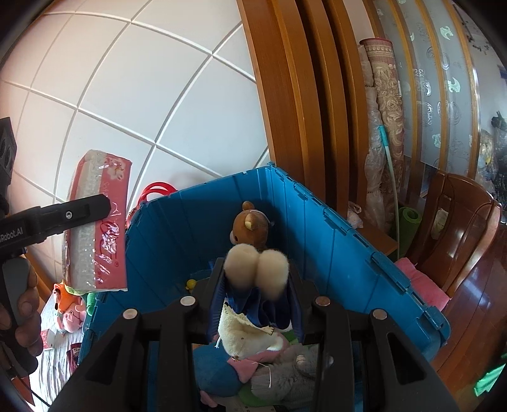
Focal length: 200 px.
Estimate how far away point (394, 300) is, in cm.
15.9
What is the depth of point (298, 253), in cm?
45.2
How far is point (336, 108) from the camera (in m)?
0.656
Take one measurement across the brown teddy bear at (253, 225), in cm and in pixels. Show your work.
Actual size ≈ 9.4 cm
Edge pixels: (234, 221), (268, 229)
Size in the image = √((268 − 234)² + (229 − 221)²) = 35 px
